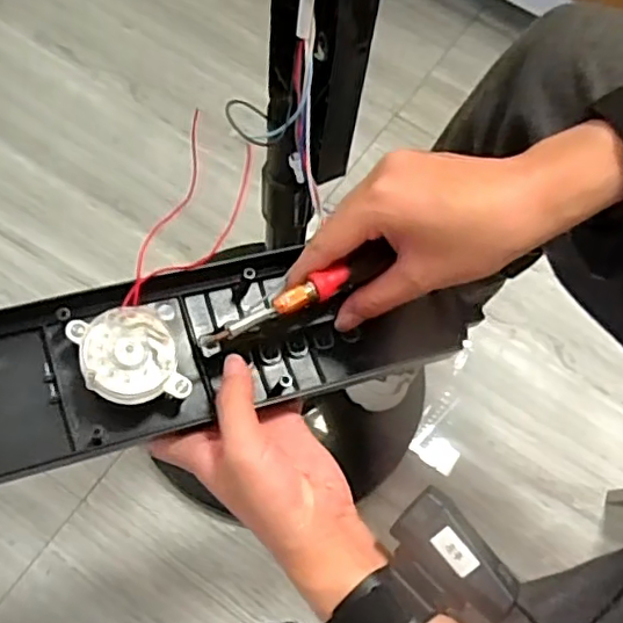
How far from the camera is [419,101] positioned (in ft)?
3.88

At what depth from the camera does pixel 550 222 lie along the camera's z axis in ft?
1.13

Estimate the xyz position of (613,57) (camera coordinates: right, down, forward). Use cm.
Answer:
(19.8, -16.4, 48.4)

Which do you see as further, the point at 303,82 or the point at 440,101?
the point at 440,101

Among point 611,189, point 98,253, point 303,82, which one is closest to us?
point 611,189

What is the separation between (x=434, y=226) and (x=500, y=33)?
1006 millimetres

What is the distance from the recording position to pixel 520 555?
0.87 metres

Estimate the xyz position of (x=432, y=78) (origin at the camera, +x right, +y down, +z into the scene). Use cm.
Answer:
(20.0, -38.5, 120.9)

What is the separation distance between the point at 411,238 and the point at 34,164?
898 millimetres

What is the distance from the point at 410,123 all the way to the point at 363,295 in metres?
0.84

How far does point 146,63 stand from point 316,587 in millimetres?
1042

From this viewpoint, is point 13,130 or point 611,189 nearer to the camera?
point 611,189

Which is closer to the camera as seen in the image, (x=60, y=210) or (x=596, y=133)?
(x=596, y=133)

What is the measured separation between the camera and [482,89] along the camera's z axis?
554mm

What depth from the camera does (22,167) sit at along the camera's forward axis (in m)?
1.07

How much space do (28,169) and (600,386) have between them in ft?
3.04

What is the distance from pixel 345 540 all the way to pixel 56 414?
0.17 meters

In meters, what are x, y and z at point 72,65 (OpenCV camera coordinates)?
(-0.400, -0.404, 1.158)

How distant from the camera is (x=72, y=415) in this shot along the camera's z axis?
36.4 centimetres

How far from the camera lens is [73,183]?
1070 mm

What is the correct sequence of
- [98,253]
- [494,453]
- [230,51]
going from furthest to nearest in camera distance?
[230,51], [98,253], [494,453]

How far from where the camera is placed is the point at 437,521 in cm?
33.6

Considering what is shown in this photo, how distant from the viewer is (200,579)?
2.698 feet
